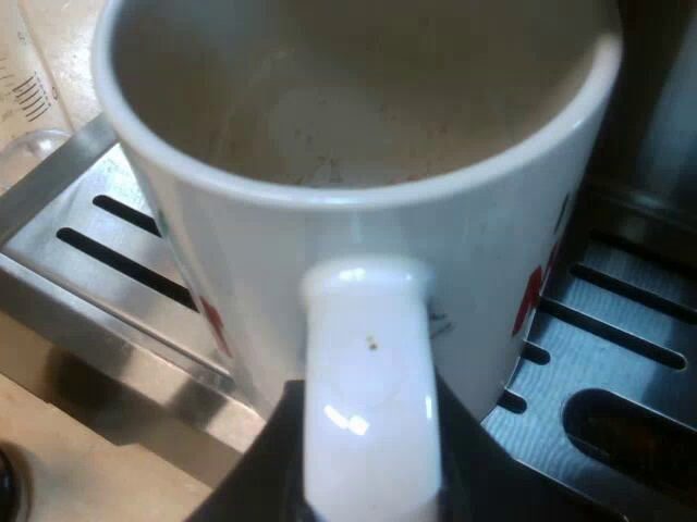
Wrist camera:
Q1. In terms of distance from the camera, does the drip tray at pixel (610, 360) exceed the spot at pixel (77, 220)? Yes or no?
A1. No.

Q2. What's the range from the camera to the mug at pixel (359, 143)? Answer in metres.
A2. 0.168

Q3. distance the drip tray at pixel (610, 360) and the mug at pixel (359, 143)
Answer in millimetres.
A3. 87

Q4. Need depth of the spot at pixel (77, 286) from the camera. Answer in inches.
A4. 7.7

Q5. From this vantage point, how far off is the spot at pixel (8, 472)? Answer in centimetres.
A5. 21.1

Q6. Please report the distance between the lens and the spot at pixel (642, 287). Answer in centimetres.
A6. 19.1

